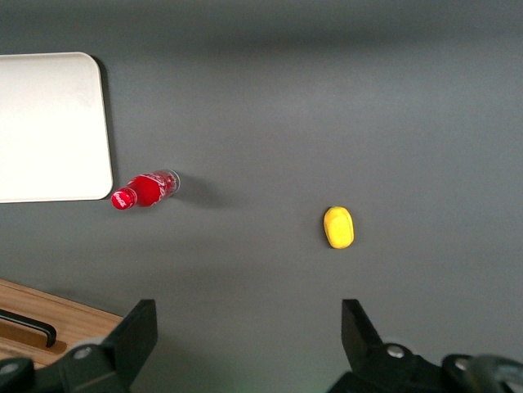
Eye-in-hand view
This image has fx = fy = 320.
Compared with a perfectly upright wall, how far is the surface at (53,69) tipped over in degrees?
89
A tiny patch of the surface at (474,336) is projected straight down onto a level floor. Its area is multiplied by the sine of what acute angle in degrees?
90
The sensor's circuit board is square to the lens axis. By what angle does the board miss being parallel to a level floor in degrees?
10
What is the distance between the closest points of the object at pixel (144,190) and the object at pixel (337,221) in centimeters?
27.2
